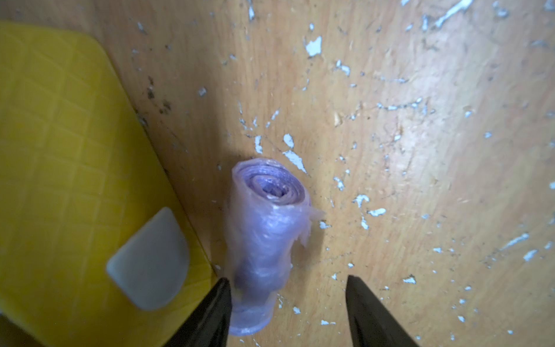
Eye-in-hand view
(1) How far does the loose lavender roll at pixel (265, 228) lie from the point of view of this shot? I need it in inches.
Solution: 3.1
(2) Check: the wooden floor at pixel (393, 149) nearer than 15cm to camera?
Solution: yes
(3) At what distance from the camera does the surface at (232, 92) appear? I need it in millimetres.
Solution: 88
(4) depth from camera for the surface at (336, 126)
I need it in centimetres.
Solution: 8.8
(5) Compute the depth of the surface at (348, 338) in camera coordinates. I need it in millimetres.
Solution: 162
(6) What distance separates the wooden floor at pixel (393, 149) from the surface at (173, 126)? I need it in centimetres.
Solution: 10.5
